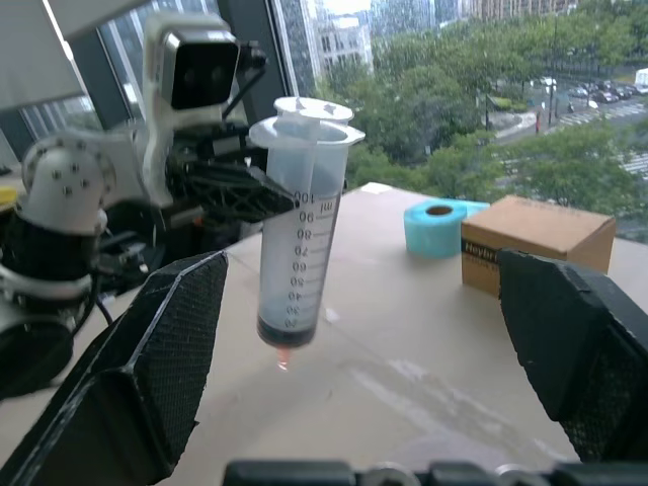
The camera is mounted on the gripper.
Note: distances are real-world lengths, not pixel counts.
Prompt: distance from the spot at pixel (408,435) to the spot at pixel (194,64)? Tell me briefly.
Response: Best guess: 0.319 m.

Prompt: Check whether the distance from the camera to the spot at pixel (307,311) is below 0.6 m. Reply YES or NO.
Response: YES.

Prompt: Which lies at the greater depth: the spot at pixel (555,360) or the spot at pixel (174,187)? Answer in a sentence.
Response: That's the spot at pixel (174,187).

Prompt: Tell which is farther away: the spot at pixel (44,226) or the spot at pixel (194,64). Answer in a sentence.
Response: I think the spot at pixel (44,226).

